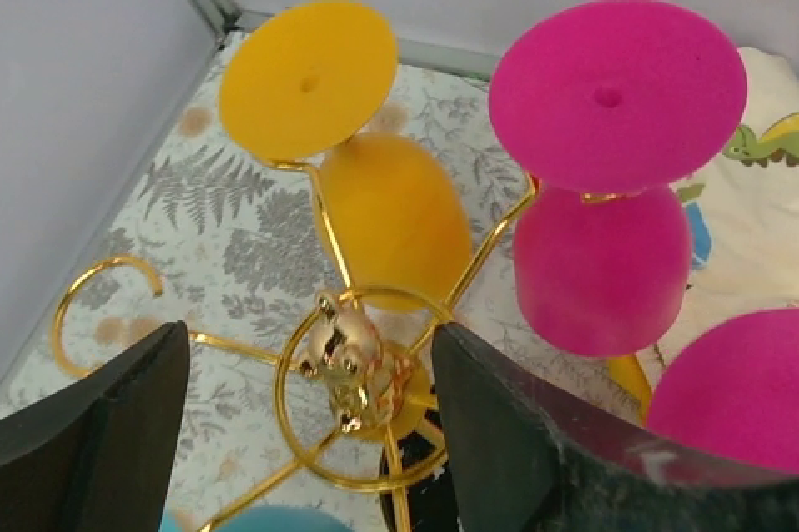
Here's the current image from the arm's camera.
Operator: Is the dinosaur-print cloth at (763, 205) neither right of the centre nor in the exact middle of the photo?
1: yes 2: no
Robot: 2
Operator: Would cropping away the left half of this picture keep the part of the dinosaur-print cloth at (763, 205) in view?
1: no 2: yes
Robot: 2
